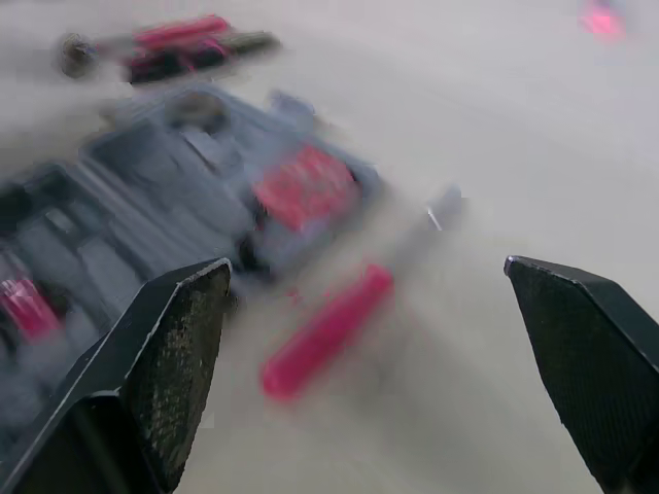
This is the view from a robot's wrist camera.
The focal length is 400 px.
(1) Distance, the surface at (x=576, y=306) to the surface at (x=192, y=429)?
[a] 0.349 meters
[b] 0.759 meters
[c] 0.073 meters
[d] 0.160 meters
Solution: [c]
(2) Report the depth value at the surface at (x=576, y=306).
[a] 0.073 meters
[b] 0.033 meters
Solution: [a]
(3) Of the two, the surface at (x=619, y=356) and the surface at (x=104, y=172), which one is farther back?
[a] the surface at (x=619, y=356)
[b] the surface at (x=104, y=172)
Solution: [b]
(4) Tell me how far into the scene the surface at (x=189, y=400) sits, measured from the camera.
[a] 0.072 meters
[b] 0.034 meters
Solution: [a]
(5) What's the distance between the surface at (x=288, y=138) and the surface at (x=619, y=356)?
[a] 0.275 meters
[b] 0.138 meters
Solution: [a]
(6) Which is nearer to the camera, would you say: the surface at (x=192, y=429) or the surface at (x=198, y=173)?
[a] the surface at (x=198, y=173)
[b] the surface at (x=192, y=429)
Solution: [b]
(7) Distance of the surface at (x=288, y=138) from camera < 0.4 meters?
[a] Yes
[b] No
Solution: [a]
